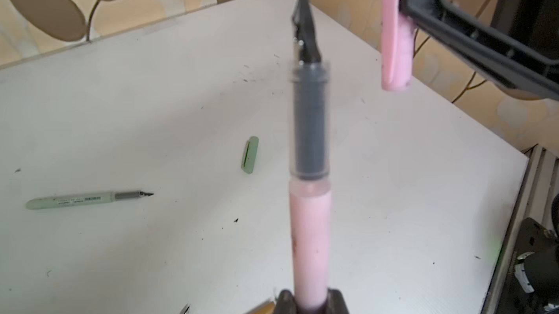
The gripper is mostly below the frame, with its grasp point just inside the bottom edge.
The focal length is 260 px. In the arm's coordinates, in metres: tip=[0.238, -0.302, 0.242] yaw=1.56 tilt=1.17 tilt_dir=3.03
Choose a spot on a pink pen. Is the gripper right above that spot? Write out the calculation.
Pink pen: pixel (310, 168)
Where the gripper would land: (311, 303)
Error right in the image ≈ -0.011 m
Error up in the image ≈ 0.021 m
Image right, in the arm's axes = (cos(yaw), sin(yaw)) = (cos(1.56), sin(1.56)) = (0.011, 1.000)
Image up, in the arm's axes = (-sin(yaw), cos(yaw)) = (-1.000, 0.011)
Move = error right × image right + error up × image up = -0.011 × (0.011, 1.000) + 0.021 × (-1.000, 0.011) = (-0.021, -0.011) m
Goal = tip + move = (0.238, -0.302) + (-0.021, -0.011) = (0.217, -0.313) m
Length of the move = √((-0.021)² + (-0.011)²) = 0.024 m
Lined up (within 0.02 m)? 0.024 ≥ 0.02, so no
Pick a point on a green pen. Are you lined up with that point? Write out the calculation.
Green pen: pixel (100, 197)
Where the gripper would land: (311, 303)
Error right in the image ≈ -0.203 m
Error up in the image ≈ 0.138 m
Image right, in the arm's axes = (cos(yaw), sin(yaw)) = (cos(1.56), sin(1.56)) = (0.011, 1.000)
Image up, in the arm's axes = (-sin(yaw), cos(yaw)) = (-1.000, 0.011)
Move = error right × image right + error up × image up = -0.203 × (0.011, 1.000) + 0.138 × (-1.000, 0.011) = (-0.140, -0.201) m
Goal = tip + move = (0.238, -0.302) + (-0.140, -0.201) = (0.098, -0.503) m
Length of the move = √((-0.140)² + (-0.201)²) = 0.245 m
Lined up (within 0.02 m)? 0.245 ≥ 0.02, so no
